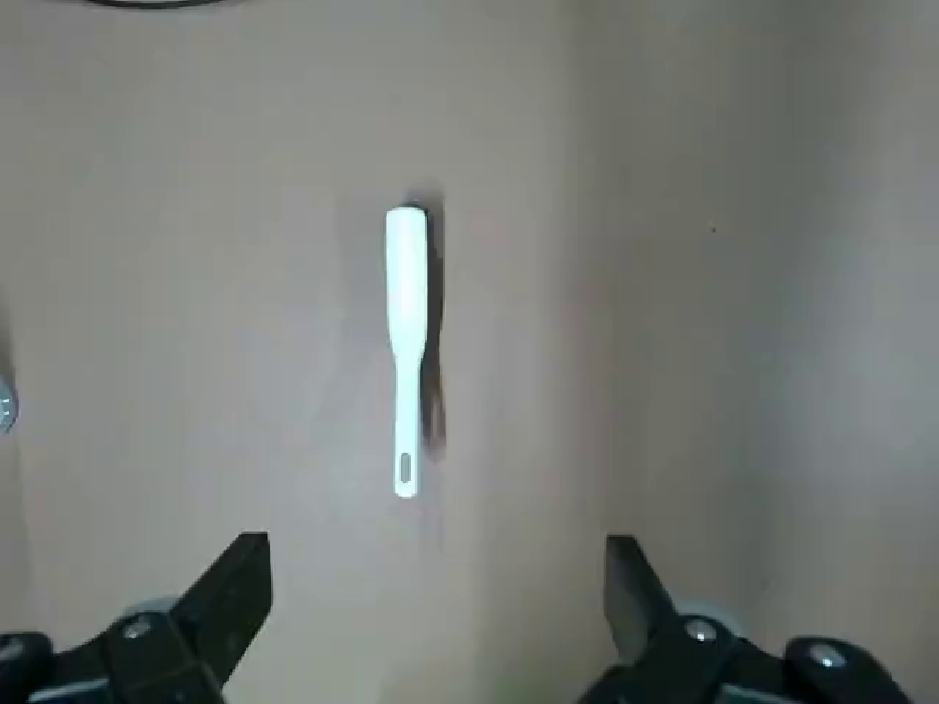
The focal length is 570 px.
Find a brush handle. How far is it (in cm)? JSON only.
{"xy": [408, 367], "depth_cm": 56.0}
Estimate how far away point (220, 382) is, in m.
0.617
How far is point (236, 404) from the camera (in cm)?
62.0
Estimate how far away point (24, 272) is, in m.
0.607
